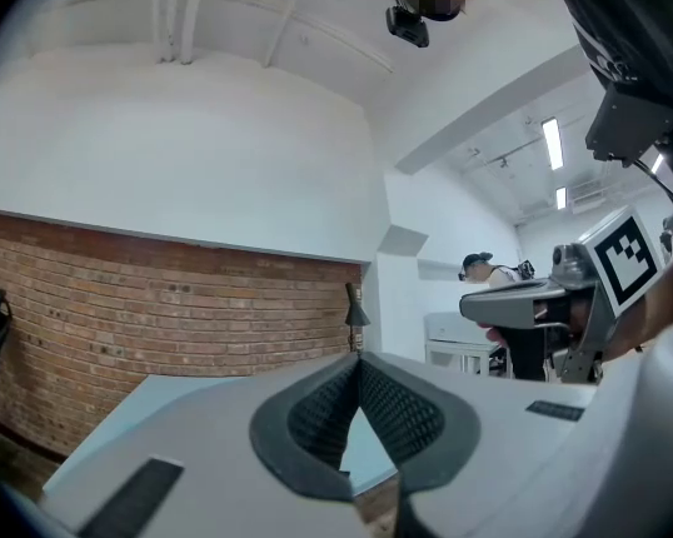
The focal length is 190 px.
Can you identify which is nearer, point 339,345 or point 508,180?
point 339,345

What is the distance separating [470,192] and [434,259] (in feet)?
6.96

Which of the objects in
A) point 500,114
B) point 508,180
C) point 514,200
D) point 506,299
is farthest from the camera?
point 514,200

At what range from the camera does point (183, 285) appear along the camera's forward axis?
2.727 ft

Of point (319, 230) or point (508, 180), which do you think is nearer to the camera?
point (319, 230)

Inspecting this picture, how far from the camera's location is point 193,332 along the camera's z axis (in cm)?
82.0

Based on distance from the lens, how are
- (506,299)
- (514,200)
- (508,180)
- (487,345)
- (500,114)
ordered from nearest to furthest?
(506,299) < (500,114) < (487,345) < (508,180) < (514,200)

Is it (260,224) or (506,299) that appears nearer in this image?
(506,299)

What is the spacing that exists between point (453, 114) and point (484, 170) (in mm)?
2398

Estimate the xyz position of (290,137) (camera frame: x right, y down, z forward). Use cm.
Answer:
(-32.7, -88.7, 110.5)

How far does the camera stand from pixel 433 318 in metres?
1.53

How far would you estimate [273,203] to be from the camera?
3.244 feet

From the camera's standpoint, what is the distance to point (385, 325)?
115.0 centimetres

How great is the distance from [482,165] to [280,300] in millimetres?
3292

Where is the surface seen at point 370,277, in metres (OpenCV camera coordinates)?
(0.232, 0.057, 1.265)

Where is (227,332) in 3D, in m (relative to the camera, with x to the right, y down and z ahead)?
(-0.567, 0.329, 0.901)

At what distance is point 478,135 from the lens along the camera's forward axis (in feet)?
5.56

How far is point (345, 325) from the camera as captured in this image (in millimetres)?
1238

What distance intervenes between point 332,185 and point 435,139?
0.78 m

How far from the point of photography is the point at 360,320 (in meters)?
1.00

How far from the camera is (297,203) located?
1057 mm

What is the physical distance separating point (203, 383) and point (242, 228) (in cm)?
76.7

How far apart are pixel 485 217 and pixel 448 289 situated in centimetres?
208.3
